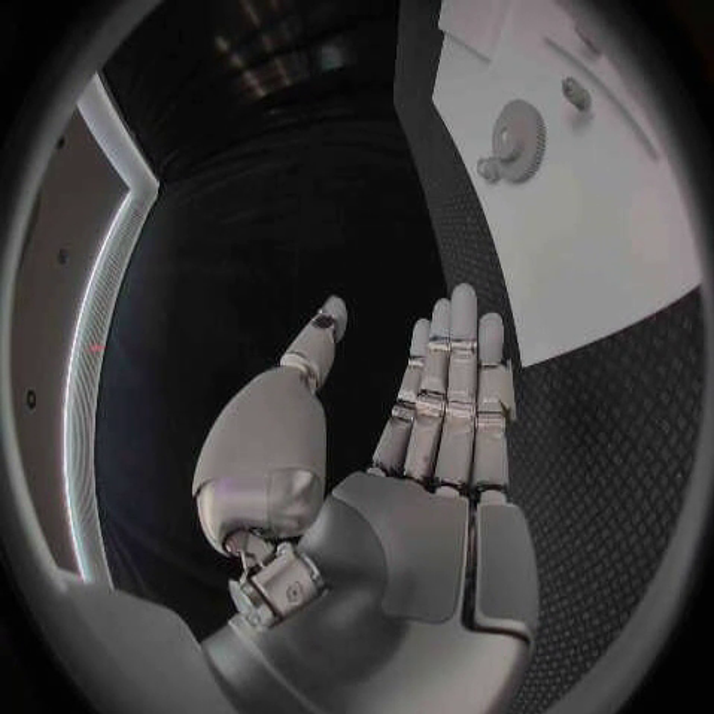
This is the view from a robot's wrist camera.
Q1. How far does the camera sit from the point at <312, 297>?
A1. 61.6 centimetres.

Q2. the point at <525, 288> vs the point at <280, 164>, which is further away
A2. The point at <280, 164>.

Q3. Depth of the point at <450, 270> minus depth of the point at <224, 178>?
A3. -51.3 centimetres.

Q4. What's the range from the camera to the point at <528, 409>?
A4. 14.3 centimetres.

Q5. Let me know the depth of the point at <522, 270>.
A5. 13.5 centimetres.

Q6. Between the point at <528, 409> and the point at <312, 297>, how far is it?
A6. 58.8 centimetres.

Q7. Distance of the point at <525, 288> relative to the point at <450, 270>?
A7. 14.8 centimetres.

